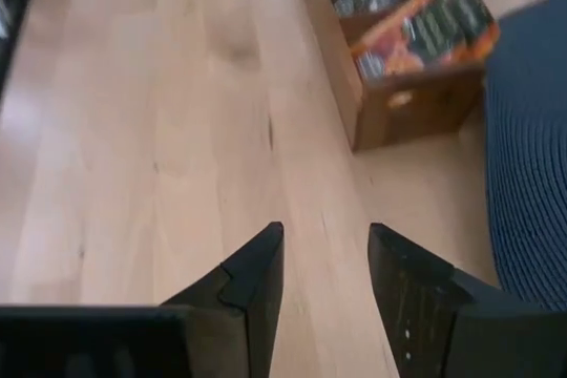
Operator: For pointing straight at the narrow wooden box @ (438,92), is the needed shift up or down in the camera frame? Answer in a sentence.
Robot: In the gripper's camera frame, the direction toward the narrow wooden box is up.
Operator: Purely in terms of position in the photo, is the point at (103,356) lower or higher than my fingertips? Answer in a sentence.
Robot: The point at (103,356) is lower in the photo.
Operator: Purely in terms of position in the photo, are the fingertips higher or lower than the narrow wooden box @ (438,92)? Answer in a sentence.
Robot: The fingertips are lower in the photo.
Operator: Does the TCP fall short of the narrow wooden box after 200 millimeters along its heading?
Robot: No
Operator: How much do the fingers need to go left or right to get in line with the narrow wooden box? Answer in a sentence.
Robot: Laterally, the narrow wooden box lies away from the gripper tips by 74 millimeters to the right.
